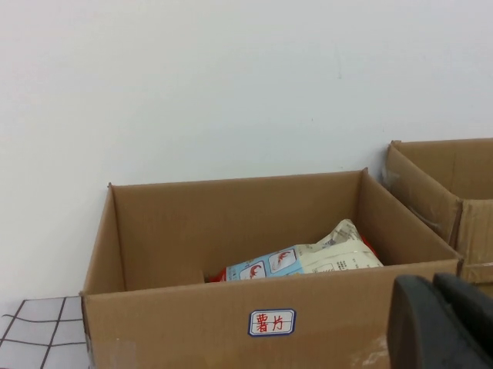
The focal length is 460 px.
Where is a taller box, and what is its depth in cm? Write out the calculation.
Position in the image: (152, 315)
Opposite edges: (88, 271), (457, 269)
Size in the image = √((457 - 88)² + (271 - 269)²) = 369 px
Physical size ≈ 30.3 cm
Distance from the camera = focal length · physical size / size in the image = 460 · 30.3 / 369 = 37.8 cm
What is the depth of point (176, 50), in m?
0.491
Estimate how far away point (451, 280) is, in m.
0.106
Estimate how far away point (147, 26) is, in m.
0.477
